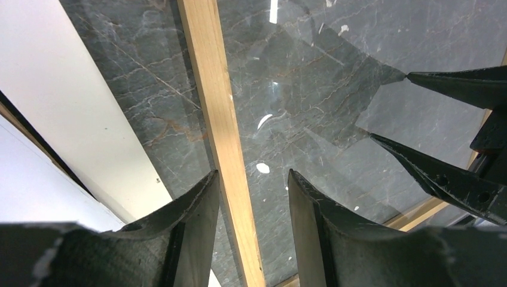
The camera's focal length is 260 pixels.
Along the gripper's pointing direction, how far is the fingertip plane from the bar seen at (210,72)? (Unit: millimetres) 48 millimetres
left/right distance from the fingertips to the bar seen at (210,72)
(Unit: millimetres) left 26 millimetres
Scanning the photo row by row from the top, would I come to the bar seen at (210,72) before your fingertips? yes
